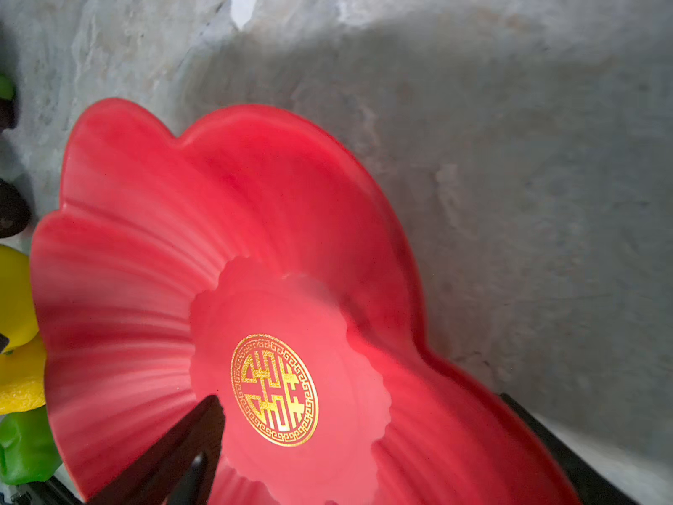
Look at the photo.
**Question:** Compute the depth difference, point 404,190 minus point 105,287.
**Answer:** -0.060m.

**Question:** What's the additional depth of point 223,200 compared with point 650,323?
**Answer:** 0.041m.

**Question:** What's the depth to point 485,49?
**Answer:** 0.088m.

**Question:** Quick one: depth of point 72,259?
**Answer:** 0.158m.

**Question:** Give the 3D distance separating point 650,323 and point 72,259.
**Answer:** 0.244m.

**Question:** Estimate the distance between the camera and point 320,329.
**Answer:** 0.131m.

